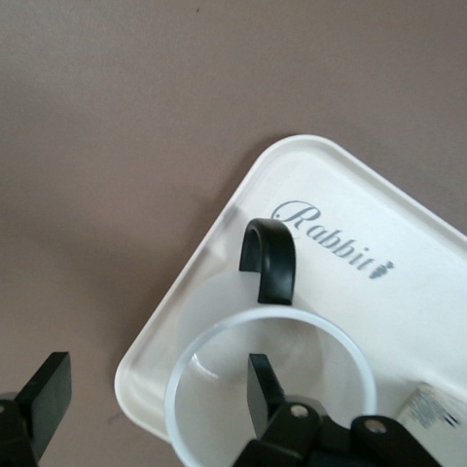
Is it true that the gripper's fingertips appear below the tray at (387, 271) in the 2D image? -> Yes.
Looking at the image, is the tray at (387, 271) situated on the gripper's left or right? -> Right.
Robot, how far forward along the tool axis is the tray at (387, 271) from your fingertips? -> 3.4 inches.
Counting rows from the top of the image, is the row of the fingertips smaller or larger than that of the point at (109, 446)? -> Smaller.
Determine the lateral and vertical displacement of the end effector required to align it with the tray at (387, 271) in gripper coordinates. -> 5.7 inches to the right and 1.3 inches up.
